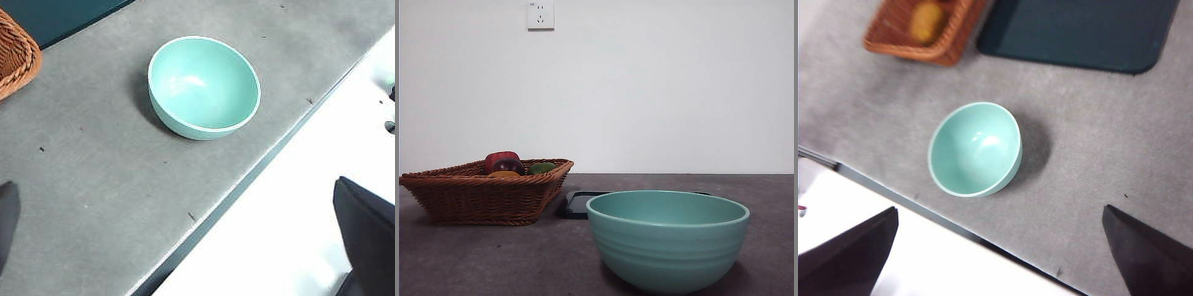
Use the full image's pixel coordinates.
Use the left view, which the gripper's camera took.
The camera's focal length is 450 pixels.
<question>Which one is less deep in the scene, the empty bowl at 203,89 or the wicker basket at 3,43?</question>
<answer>Between the empty bowl at 203,89 and the wicker basket at 3,43, the lens is nearest to the wicker basket.</answer>
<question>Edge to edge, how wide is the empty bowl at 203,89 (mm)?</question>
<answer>The span of the empty bowl at 203,89 from edge to edge is 123 mm.</answer>
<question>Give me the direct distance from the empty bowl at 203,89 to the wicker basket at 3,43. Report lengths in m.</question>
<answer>The straight-line distance between the empty bowl at 203,89 and the wicker basket at 3,43 is 0.217 m.</answer>
